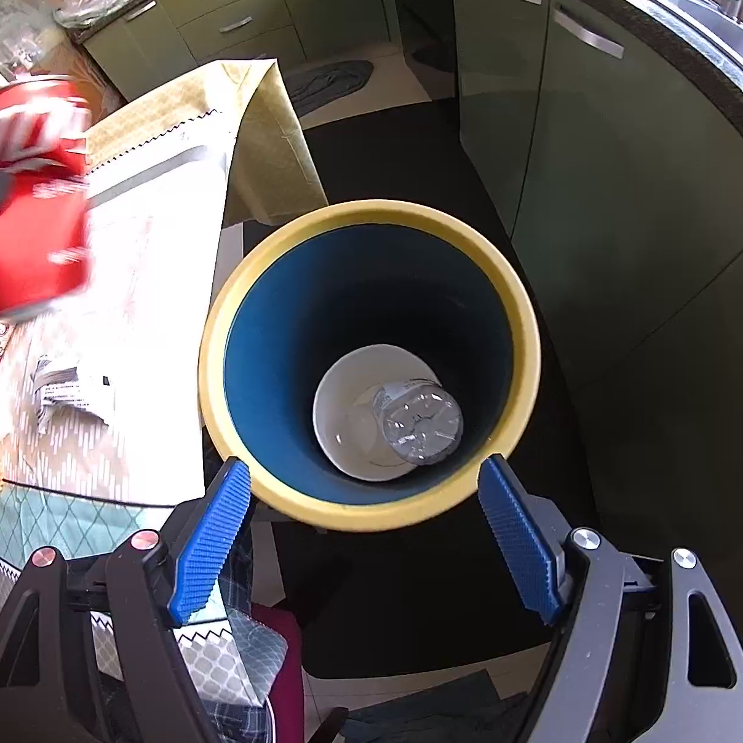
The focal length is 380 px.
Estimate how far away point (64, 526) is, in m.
0.200
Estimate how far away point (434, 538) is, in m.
0.782
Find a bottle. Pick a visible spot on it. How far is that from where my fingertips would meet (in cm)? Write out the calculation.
Where the fingertips would meet: pixel (362, 473), depth ≈ 12.9 cm
Bottle: pixel (419, 419), depth ≈ 28.2 cm
Ahead = object depth - fingertip depth = 28.2 - 12.9 = 15.3 cm
Right of the fingertips ≈ 4.4 cm
Down from the fingertips ≈ 0.1 cm
Total distance = √(ahead² + right² + down²) = √(15.3² + 4.4² + 0.1²) = 15.9 cm
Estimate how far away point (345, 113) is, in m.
1.251
